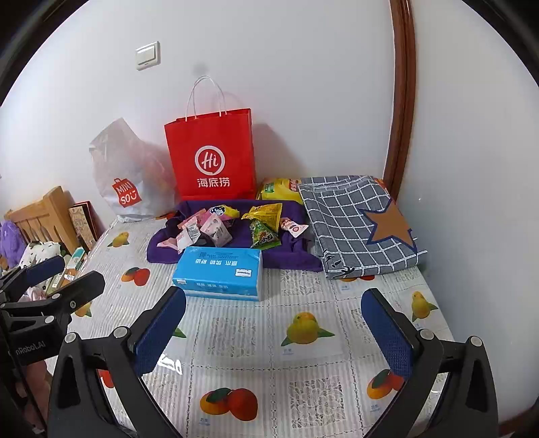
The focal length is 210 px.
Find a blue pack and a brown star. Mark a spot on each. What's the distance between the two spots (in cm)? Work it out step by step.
Blue pack: pixel (208, 273), depth ≈ 33.8 cm
Brown star: pixel (390, 224), depth ≈ 47.0 cm
Difference across the image ≈ 41.7 cm
Depth difference = 47.0 - 33.8 = 13.2 cm
Distance = √(difference across the image² + depth difference²) = √(41.7² + 13.2²) = 43.7 cm
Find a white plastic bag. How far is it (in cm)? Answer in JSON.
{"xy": [133, 175], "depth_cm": 46.0}
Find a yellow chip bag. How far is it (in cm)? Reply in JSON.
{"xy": [268, 213], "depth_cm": 46.0}
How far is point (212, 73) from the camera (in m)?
0.460
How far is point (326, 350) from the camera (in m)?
0.278
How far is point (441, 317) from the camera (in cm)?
29.0
